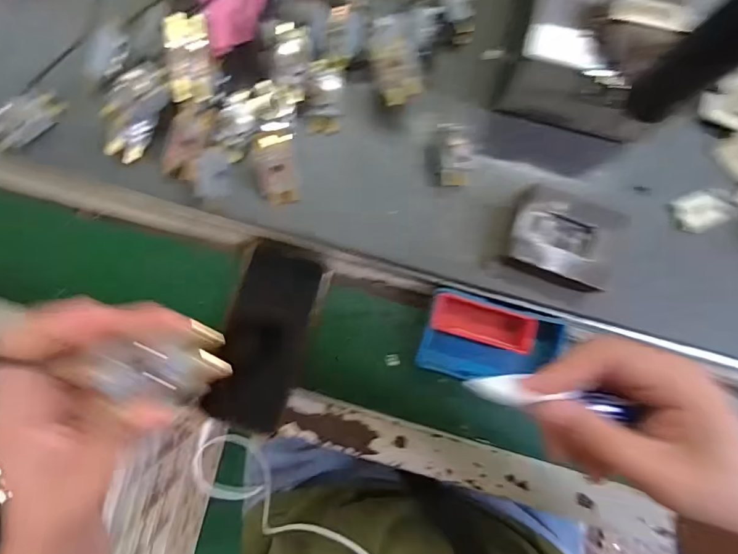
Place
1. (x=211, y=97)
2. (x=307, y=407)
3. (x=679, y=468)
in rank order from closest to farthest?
(x=679, y=468) < (x=211, y=97) < (x=307, y=407)

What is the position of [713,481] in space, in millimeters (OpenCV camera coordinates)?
(158, 95, 219)

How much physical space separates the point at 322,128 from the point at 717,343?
38.9 centimetres

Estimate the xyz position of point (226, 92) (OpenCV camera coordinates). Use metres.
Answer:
(-0.121, -0.156, 0.361)

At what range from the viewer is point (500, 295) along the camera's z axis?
1.274 ft

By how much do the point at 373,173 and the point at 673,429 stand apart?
0.29 m

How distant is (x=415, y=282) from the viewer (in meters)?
0.40

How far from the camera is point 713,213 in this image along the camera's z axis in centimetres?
39.1

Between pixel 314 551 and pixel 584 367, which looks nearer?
pixel 584 367

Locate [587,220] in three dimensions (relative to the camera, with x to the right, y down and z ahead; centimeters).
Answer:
(17.4, -4.6, 37.1)

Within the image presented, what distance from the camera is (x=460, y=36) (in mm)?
392

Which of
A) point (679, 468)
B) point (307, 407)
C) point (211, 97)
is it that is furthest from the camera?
point (307, 407)

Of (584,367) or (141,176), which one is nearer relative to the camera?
(584,367)

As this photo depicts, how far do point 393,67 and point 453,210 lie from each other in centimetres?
13.0

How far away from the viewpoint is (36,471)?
19.5cm

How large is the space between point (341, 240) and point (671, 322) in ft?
0.99

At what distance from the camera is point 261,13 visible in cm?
35.3

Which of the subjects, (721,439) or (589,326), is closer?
(721,439)

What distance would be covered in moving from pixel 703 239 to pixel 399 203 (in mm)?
252

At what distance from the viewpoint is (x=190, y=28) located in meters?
0.33

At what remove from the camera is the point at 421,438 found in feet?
1.29

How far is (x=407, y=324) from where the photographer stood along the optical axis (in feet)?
1.34

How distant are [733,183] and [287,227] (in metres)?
0.38
